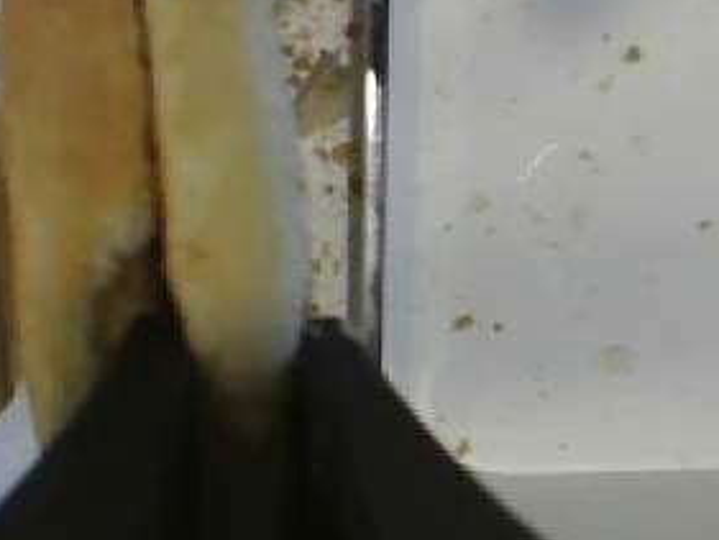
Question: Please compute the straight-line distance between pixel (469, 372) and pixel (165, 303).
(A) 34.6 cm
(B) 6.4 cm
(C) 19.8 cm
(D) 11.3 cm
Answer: D

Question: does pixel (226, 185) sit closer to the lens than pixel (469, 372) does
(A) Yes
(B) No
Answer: A

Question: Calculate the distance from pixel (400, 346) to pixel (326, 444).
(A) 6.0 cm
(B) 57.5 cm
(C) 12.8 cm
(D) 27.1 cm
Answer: C

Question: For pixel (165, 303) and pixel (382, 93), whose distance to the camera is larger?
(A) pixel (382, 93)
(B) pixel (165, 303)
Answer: A

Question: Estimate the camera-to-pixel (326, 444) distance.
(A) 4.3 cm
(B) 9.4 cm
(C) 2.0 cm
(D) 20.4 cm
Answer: B

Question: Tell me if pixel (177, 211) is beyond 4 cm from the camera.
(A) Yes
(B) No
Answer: A

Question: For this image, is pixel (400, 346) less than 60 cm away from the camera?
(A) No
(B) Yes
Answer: B

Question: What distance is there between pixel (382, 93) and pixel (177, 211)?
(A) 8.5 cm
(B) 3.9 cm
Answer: A

